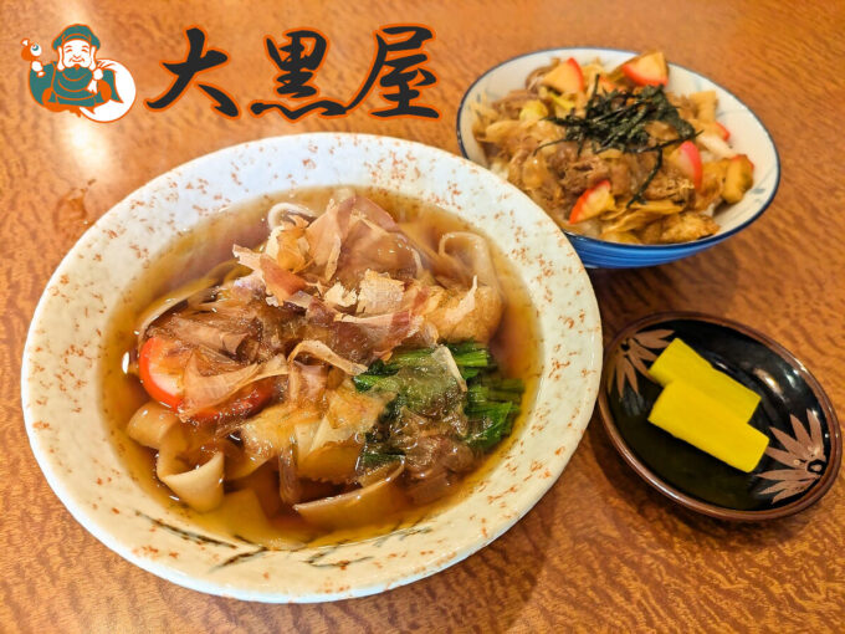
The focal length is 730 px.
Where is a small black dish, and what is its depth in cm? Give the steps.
Pixel: (776, 417)
Edge pixels: (607, 357), (833, 479)
Size in the image = sqrt((833 - 607)^2 + (479 - 357)^2) = 257 px
True size: about 10.1 cm
Distance = focal length * true size / size in the image = 730 * 10.1 / 257 = 28.7 cm
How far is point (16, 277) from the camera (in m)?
0.33
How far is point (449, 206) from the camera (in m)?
0.32
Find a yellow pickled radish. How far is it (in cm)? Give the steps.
Pixel: (708, 425)
Edge pixels: (657, 397), (762, 456)
Size in the image = sqrt((762 - 657)^2 + (456 - 397)^2) = 120 px
True size: about 4.6 cm
Distance = focal length * true size / size in the image = 730 * 4.6 / 120 = 28.0 cm
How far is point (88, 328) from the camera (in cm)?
26.6
